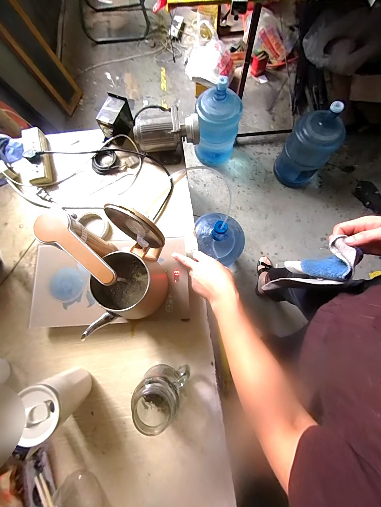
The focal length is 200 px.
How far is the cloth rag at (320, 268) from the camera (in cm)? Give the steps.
Edges: (263, 290), (355, 248)
Real size ≈ 22.6 cm
Size in pixels = √((355 - 263)² + (290 - 248)²) = 101 px
Depth = focal length × real size / size in pixels = 200 × 22.6 / 101 = 44.8 cm
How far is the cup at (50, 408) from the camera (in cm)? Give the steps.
Edges: (90, 373), (17, 446)
Real size ≈ 20.6 cm
Size in pixels = √((90 - 17)² + (446 - 373)²) = 103 px
Depth = focal length × real size / size in pixels = 200 × 20.6 / 103 = 40.0 cm
